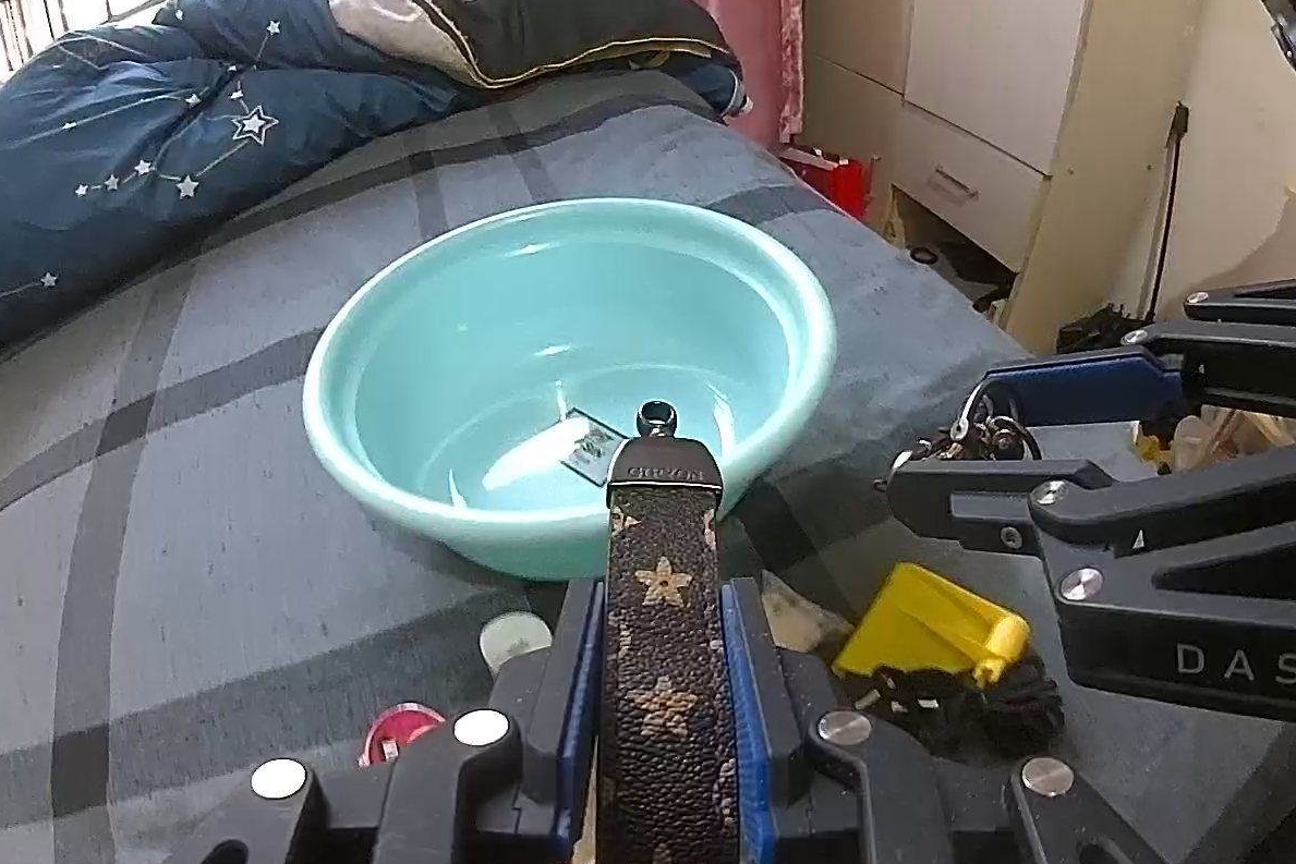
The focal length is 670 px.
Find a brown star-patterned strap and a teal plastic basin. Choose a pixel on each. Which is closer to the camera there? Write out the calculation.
Brown star-patterned strap: pixel (665, 753), depth ≈ 8.8 cm
Teal plastic basin: pixel (459, 379), depth ≈ 41.6 cm
Comparison: 8.8 < 41.6
Closer to the camera: brown star-patterned strap
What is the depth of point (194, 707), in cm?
26.8
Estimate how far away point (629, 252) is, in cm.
42.3
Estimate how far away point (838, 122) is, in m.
1.276
